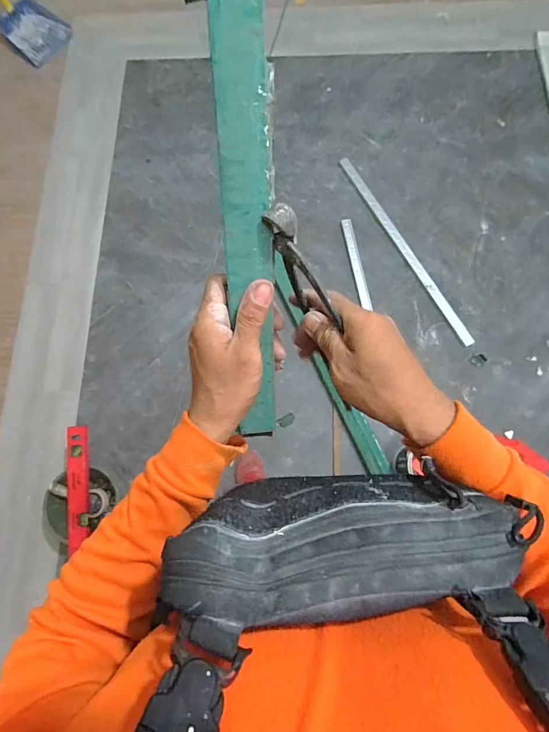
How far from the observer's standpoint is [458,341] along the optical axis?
1562 mm

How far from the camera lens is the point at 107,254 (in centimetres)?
172.9

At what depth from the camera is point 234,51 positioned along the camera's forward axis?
261 millimetres

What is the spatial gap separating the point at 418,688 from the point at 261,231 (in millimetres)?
295

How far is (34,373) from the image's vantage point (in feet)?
5.196

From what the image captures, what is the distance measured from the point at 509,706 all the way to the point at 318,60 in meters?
2.485

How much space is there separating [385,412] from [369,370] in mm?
35

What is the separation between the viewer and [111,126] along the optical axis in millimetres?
1971

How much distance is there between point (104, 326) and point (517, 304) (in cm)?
173.7

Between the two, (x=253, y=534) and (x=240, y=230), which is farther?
(x=240, y=230)

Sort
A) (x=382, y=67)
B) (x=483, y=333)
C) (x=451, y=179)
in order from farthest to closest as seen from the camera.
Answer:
(x=382, y=67) > (x=451, y=179) > (x=483, y=333)

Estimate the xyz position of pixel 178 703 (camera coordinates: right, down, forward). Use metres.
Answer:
(-0.041, 0.144, 0.154)

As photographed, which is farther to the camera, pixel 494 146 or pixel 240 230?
pixel 494 146

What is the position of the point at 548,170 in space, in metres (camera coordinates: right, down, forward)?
(1.272, -0.904, 1.876)

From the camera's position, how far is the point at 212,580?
201mm

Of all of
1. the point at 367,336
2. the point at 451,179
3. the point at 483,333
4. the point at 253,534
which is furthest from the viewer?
the point at 451,179

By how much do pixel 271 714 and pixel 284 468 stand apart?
49.96 inches

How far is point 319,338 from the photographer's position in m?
0.327

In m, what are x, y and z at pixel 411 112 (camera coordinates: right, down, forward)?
(0.662, -1.229, 1.948)

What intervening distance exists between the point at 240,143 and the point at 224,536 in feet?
0.873

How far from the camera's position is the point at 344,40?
2140 millimetres

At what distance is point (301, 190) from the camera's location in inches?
73.38

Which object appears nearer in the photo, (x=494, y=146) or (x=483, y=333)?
(x=483, y=333)
